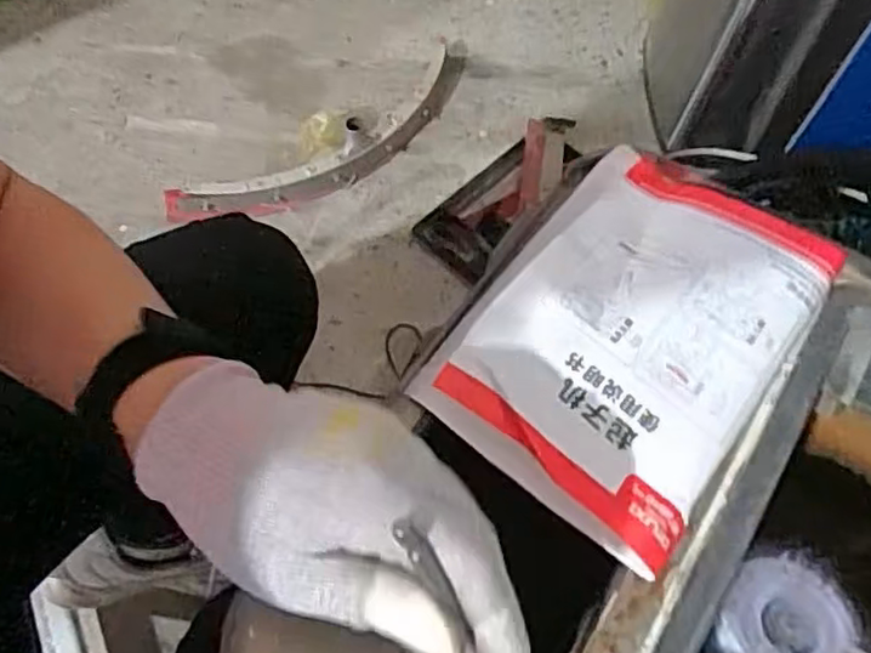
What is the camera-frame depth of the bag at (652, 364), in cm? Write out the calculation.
Edges: (760, 208), (539, 502)
Real size parallel to the image plane ≈ 18.6 cm
Size in the image = √((760 − 539)² + (502 − 208)²) = 368 px
Focal length ≈ 780 px
Depth = focal length × real size ÷ size in the image = 780 × 18.6 ÷ 368 = 39.4 cm
